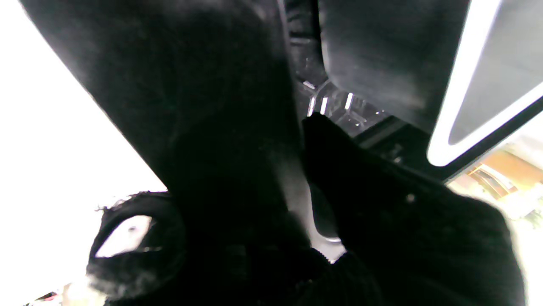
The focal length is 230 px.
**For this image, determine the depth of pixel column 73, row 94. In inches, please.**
7.4 in.

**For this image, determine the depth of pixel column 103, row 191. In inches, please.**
11.9 in.

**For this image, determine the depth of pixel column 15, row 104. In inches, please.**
6.8 in.

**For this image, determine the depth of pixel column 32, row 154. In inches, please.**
8.3 in.

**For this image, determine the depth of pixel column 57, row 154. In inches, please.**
8.9 in.

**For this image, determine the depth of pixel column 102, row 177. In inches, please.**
11.1 in.

